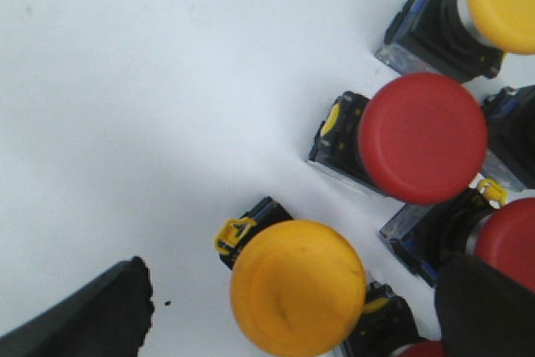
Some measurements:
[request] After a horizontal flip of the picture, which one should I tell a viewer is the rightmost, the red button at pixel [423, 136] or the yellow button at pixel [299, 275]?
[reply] the yellow button
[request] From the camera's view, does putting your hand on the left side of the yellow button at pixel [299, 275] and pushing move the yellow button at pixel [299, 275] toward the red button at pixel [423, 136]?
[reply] yes
